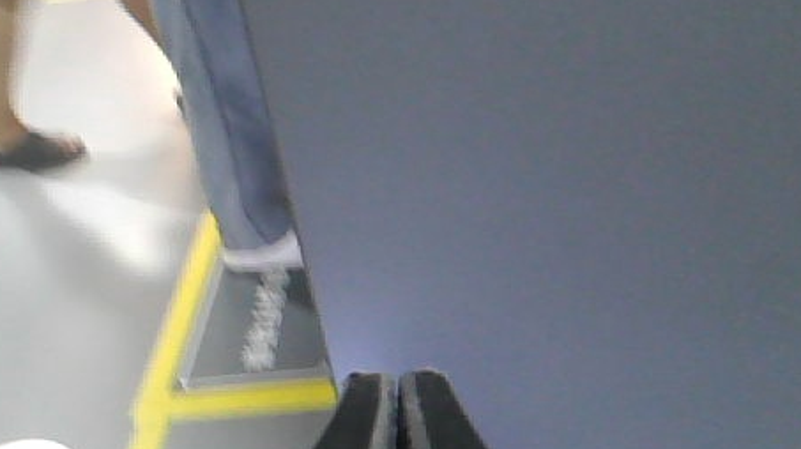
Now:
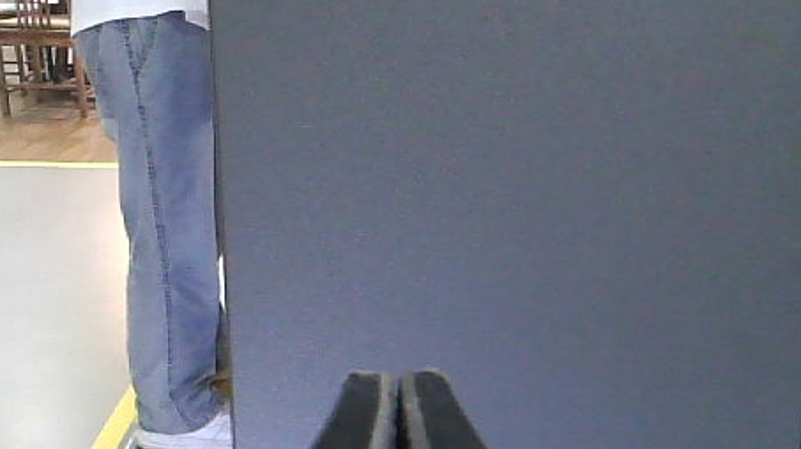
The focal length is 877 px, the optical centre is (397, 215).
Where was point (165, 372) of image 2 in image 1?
[236, 193]
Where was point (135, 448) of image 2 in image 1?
[223, 267]
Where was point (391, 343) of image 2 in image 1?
[449, 196]
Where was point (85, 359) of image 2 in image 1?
[159, 185]
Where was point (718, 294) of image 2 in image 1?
[786, 103]
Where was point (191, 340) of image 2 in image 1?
[255, 159]
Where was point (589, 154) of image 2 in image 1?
out of view
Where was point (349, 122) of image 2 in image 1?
out of view
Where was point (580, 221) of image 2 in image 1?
[633, 50]
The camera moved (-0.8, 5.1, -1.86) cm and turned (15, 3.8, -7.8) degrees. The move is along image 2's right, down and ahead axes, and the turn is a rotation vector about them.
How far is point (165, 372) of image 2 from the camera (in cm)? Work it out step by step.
In image 1: (236, 193)
Lens distortion: small
With the camera's turn undone = (236, 193) rotated by (-15, -3.8, 7.8) degrees = (159, 400)
Disparity in y = 400 - 372 = 28 px
Pixels from centre = 400 - 215 = 185 px
Depth = (focal length · move down - pixels from centre · move ahead) / disparity = (877 · 5.1 - 185 · (-1.86)) / 28 = (4472.7 - (-344.1)) / 28 = 4816.8 / 28 = 172.0 cm
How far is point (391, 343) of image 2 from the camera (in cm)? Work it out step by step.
In image 1: (449, 196)
Lens distortion: small
With the camera's turn undone = (449, 196) rotated by (-15, -3.8, 7.8) degrees = (377, 432)
Disparity in y = 432 - 343 = 89 px
Pixels from centre = 432 - 215 = 217 px
Depth = (focal length · move down - pixels from centre · move ahead) / disparity = (877 · 5.1 - 217 · (-1.86)) / 89 = (4472.7 - (-403.62)) / 89 = 4876.32 / 89 = 54.8 cm
